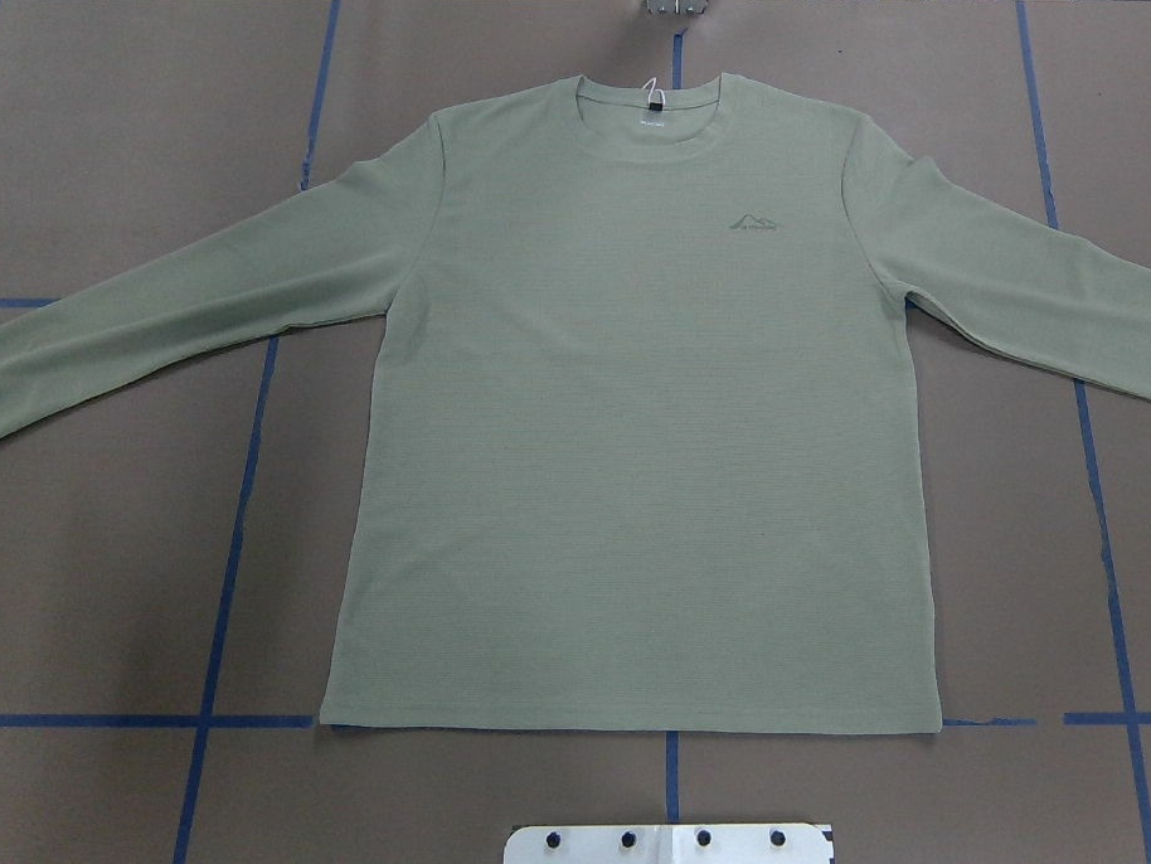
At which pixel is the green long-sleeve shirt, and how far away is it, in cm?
(639, 445), 84.6 cm
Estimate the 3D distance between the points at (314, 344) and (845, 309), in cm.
53.7
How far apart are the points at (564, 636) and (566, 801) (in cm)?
13.4
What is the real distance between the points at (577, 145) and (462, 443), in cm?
35.8
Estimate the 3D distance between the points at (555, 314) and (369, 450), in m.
0.223
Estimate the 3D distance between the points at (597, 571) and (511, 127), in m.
0.504
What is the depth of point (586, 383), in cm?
86.5
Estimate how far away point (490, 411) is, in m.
0.854
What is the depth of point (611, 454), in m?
0.842
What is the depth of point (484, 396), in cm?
85.9
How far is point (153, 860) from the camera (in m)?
0.711
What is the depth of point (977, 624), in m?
0.792
